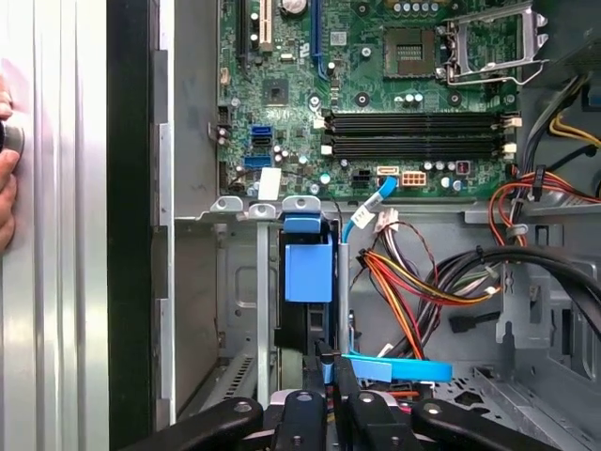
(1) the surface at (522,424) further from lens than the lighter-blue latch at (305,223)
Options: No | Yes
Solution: Yes
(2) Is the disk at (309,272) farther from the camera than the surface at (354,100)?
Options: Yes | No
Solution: No
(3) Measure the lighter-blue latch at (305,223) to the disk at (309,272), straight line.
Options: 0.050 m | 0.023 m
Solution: 0.023 m
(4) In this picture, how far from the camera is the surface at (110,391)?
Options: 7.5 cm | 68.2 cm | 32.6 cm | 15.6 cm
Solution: 15.6 cm
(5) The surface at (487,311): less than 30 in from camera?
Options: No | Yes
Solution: Yes
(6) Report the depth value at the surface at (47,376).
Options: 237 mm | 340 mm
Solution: 340 mm
